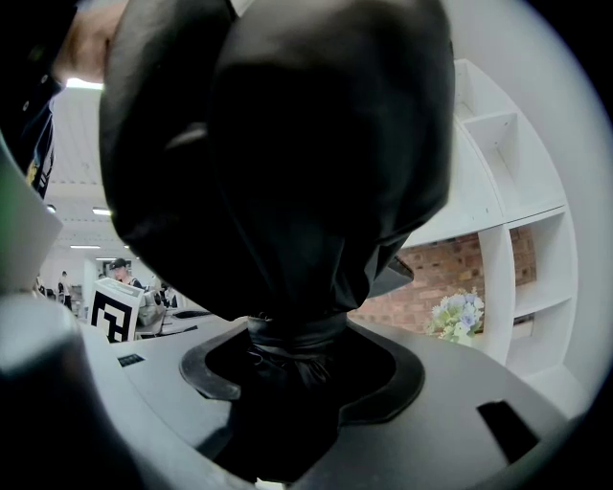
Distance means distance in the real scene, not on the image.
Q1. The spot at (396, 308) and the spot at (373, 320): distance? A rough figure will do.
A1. 0.14 metres

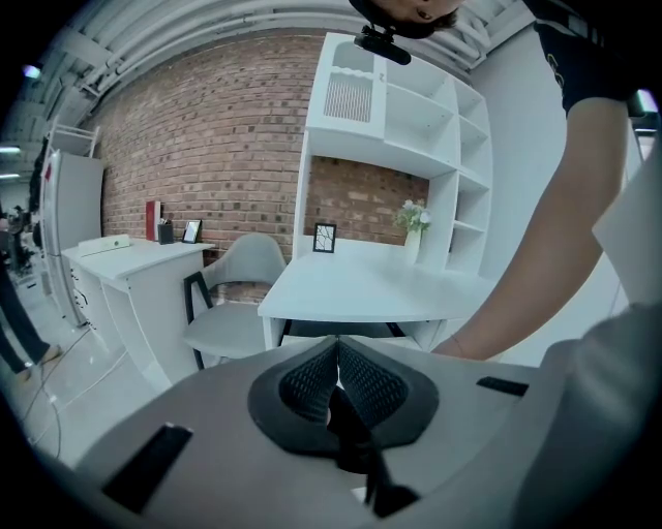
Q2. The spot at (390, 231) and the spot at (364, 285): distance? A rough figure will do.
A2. 0.61 metres

